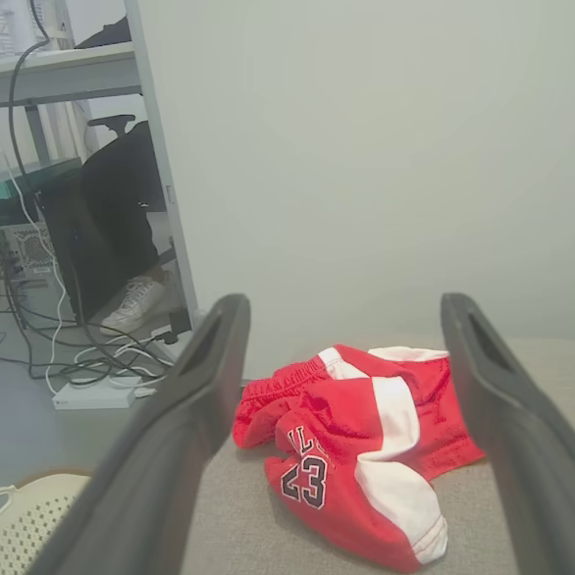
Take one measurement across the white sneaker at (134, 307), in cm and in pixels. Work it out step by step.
Real size ≈ 22.5 cm
Edge pixels: (115, 336), (153, 279)
Size in pixels = √((153 - 115)² + (336 - 279)²) = 69 px
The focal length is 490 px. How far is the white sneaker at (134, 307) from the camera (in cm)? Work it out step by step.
Depth = focal length · real size / size in pixels = 490 · 22.5 / 69 = 159.8 cm
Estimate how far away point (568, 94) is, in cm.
69.6
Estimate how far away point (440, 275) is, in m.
0.84
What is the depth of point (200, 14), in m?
0.81
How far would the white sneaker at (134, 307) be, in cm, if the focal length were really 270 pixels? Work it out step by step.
Depth = focal length · real size / size in pixels = 270 · 22.5 / 69 = 88.0 cm
